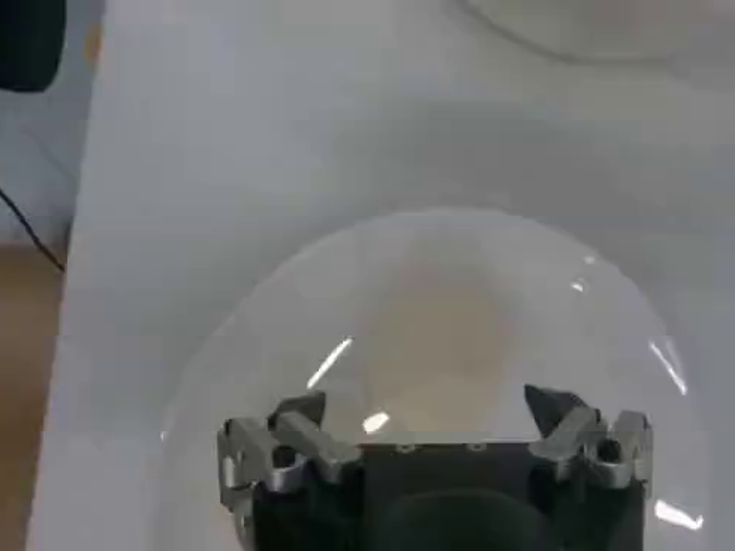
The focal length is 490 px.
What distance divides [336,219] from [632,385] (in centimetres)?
20.6

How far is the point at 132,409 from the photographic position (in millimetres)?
262

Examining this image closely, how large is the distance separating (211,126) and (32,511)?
21.7 centimetres

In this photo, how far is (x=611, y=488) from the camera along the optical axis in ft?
0.390

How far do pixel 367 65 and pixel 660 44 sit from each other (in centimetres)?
20.1

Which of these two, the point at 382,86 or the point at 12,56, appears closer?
the point at 382,86

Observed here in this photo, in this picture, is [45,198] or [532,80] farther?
[45,198]

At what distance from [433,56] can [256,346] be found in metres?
0.196

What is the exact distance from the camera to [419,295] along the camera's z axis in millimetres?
269

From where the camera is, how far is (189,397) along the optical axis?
0.802 ft

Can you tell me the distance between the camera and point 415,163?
0.941 feet

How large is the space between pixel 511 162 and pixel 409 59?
0.284 ft

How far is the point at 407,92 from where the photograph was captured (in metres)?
0.288

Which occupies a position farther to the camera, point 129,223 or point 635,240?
point 635,240

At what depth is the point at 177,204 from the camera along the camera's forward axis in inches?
10.59

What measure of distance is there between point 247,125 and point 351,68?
2.67 inches

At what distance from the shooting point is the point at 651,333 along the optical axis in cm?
28.1

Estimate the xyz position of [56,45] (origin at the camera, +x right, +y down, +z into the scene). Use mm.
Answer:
(-442, -327, 730)

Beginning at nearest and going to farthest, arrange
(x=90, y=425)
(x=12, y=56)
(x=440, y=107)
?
1. (x=90, y=425)
2. (x=440, y=107)
3. (x=12, y=56)

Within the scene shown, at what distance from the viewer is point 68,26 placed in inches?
28.93

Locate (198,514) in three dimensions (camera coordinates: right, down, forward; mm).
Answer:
(-85, 120, 249)

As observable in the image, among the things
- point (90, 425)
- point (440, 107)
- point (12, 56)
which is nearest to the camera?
point (90, 425)

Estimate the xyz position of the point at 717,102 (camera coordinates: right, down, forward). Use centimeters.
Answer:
(24.2, -12.0, 31.7)
